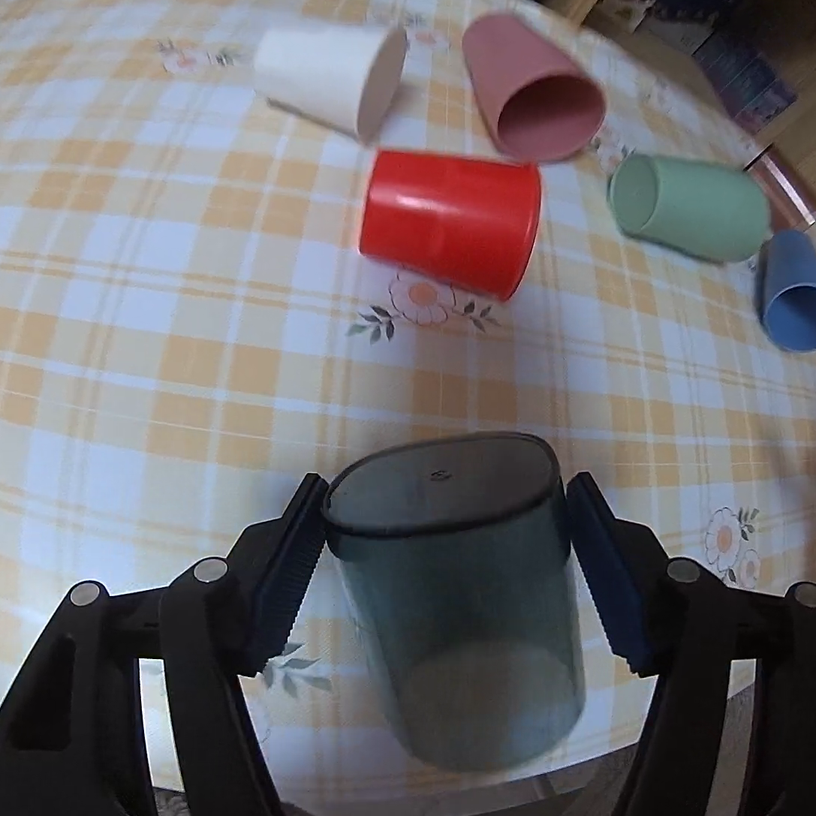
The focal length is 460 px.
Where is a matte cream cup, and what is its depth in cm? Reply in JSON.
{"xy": [329, 79], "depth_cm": 18.4}
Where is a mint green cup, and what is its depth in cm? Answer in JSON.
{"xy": [688, 212], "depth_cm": 24.7}
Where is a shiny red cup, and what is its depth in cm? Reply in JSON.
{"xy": [449, 220], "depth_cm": 17.1}
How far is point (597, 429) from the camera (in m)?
0.220
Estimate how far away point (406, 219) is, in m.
0.172
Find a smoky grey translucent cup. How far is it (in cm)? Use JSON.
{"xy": [452, 600], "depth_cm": 9.2}
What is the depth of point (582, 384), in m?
0.226
